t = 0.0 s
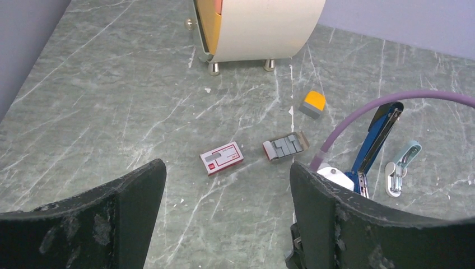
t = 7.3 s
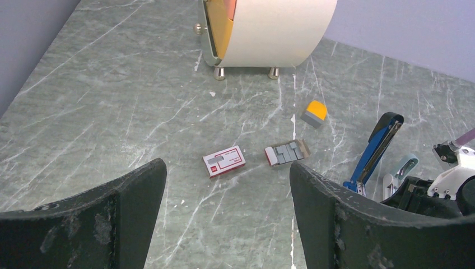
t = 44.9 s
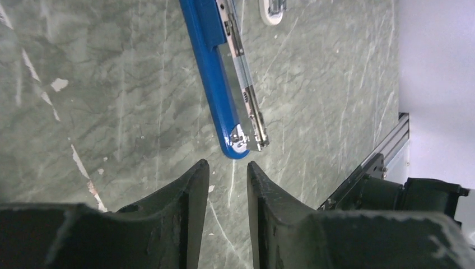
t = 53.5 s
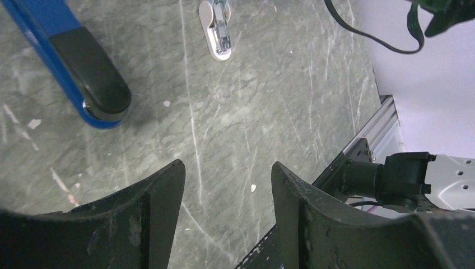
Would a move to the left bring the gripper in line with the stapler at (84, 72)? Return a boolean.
True

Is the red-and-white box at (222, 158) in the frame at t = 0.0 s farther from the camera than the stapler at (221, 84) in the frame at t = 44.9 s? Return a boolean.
True

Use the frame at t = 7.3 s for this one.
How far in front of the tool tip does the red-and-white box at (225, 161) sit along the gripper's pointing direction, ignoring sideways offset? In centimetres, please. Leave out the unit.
15.1

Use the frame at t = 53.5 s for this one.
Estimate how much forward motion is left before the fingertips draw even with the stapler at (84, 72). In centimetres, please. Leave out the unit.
5.4

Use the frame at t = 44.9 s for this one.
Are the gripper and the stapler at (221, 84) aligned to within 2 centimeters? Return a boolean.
True

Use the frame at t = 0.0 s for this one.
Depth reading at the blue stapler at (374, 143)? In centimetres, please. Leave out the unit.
41.5

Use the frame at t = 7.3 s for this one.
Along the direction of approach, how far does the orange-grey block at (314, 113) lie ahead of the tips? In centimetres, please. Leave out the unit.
27.9

